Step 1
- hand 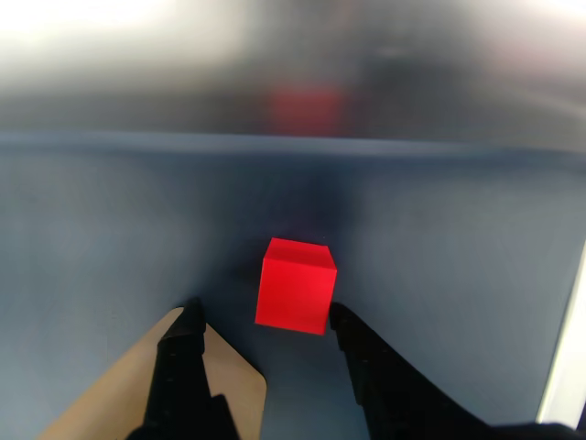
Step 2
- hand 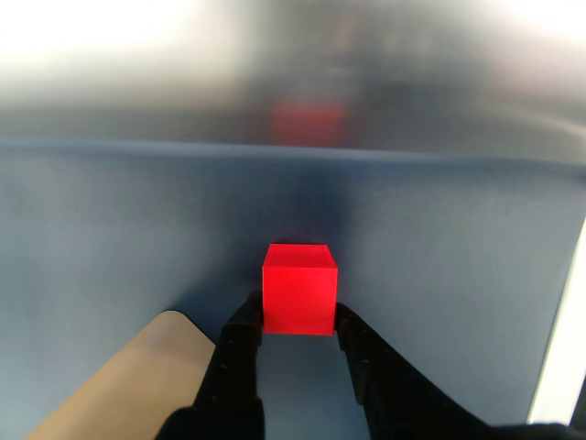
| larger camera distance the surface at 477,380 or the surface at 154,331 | the surface at 477,380 |
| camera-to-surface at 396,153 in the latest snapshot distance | 11.2 centimetres |
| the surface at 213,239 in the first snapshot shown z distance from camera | 12.0 centimetres |
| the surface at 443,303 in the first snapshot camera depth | 11.6 centimetres |
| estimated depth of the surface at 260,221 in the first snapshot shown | 11.6 centimetres |
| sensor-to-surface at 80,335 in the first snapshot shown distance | 14.3 centimetres |
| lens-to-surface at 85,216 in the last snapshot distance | 12.6 centimetres |
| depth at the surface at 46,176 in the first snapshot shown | 11.5 centimetres |
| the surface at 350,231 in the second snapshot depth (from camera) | 12.3 centimetres |
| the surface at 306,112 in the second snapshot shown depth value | 10.9 centimetres |
